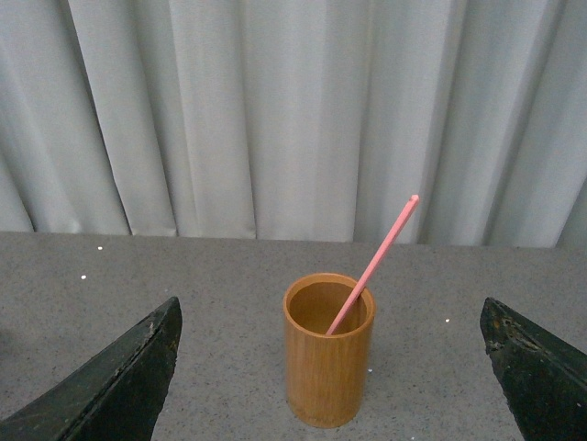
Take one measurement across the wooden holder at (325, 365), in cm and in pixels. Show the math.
Physical size ~ 7.0 cm
Edge pixels: (286, 350), (368, 350)
Size in the image = 368 - 286 = 82 px
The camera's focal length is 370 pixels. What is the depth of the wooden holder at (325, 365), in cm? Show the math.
Distance = focal length * physical size / size in the image = 370 * 7.0 / 82 = 31.6 cm
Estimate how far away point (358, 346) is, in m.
0.30
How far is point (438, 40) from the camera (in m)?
0.47
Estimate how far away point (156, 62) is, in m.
0.51
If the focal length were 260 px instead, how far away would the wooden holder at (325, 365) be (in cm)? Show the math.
Distance = focal length * physical size / size in the image = 260 * 7.0 / 82 = 22.2 cm
